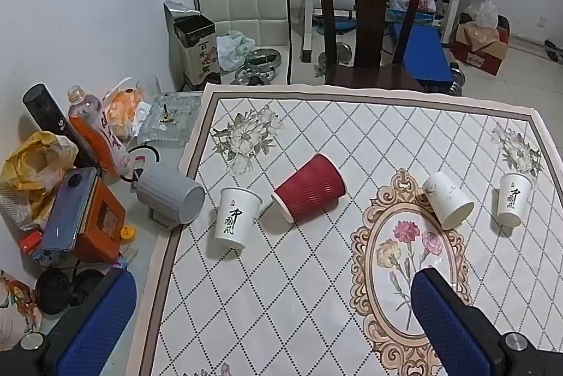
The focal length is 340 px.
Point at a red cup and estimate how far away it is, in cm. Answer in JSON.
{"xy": [310, 188], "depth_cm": 54.9}
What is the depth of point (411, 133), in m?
0.69
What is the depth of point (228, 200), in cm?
54.9
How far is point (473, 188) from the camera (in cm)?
60.0
